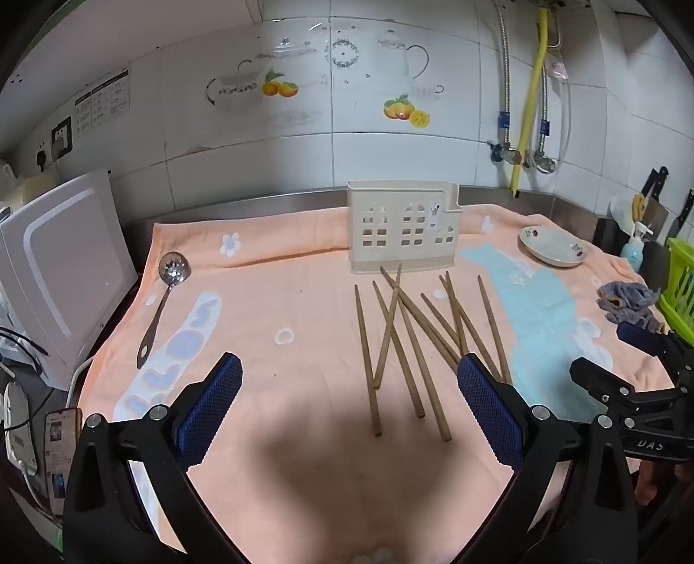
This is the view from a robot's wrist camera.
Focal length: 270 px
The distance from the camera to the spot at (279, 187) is 476 mm.
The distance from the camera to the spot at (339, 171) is 484 mm.
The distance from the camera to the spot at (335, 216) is 486 mm.
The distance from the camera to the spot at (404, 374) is 266 mm.
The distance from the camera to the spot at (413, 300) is 378 mm.
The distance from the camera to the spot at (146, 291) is 392 mm.
